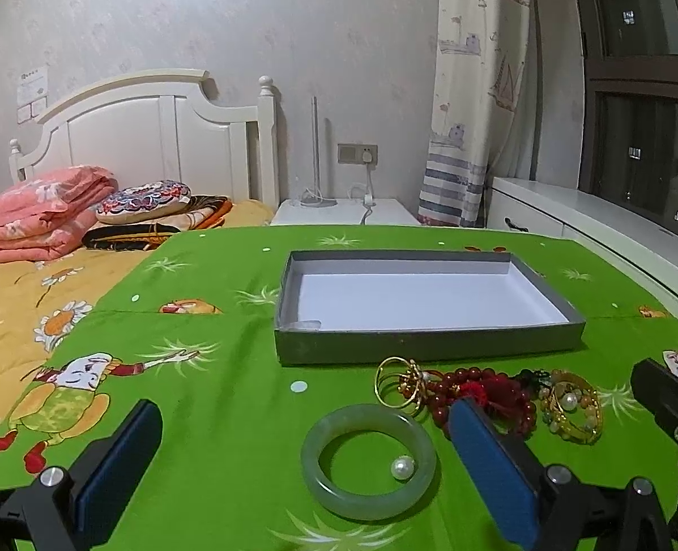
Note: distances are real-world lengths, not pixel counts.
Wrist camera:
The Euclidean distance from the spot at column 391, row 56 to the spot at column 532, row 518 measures 160.2 centimetres.
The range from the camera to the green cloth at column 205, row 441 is 19.5 centimetres.
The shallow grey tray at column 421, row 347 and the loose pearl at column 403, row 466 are 10.9 centimetres apart.
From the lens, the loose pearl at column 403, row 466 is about 17.5 centimetres away.
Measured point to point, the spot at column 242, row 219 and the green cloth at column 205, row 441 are 115.8 centimetres apart.
